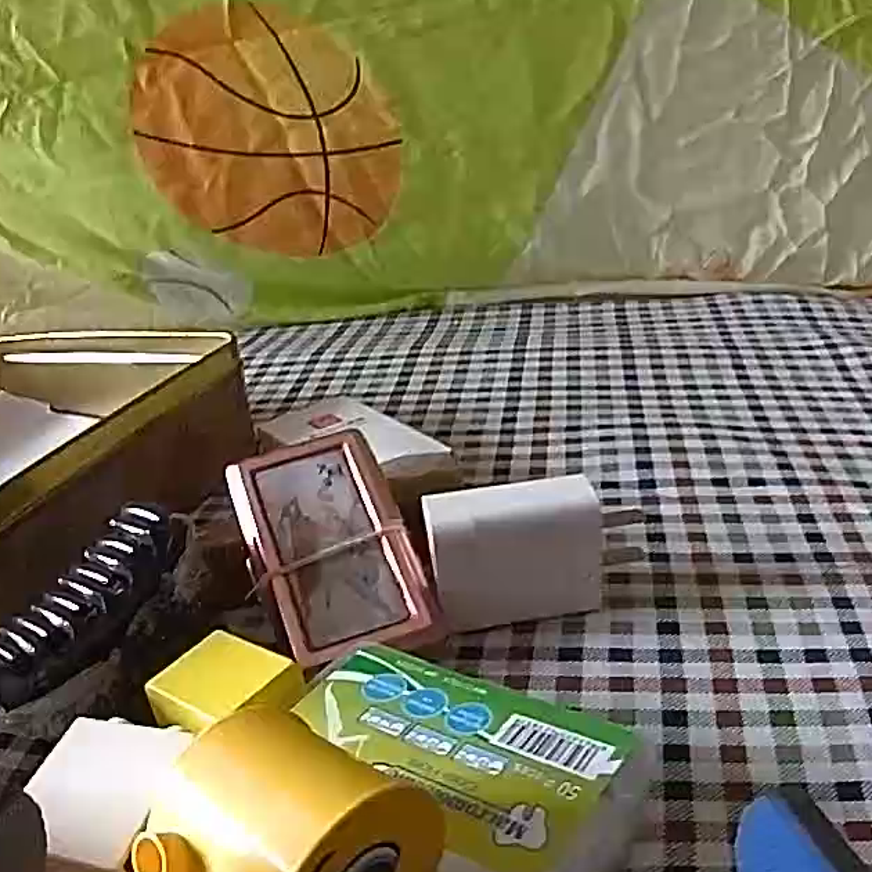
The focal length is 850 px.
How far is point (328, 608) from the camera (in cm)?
22.0
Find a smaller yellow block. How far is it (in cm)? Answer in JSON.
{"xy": [220, 676], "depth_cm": 18.9}
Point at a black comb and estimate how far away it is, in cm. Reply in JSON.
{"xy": [82, 612], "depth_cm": 20.1}
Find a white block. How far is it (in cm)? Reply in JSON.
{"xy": [100, 799], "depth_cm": 15.5}
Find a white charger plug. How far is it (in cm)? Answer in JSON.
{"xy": [516, 544], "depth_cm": 22.2}
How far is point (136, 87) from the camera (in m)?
0.423
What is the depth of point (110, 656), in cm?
20.2
